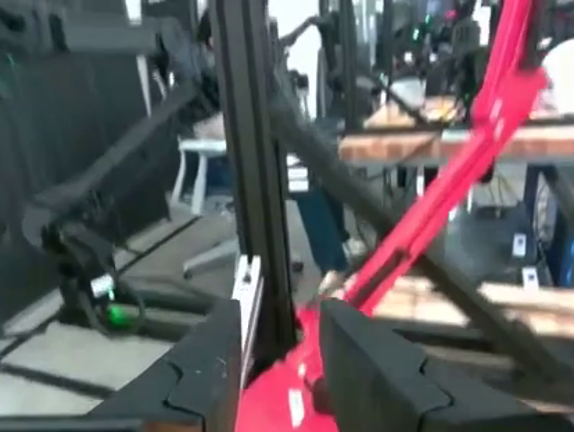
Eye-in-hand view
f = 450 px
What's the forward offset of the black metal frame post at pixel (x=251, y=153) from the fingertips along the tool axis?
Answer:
260 millimeters
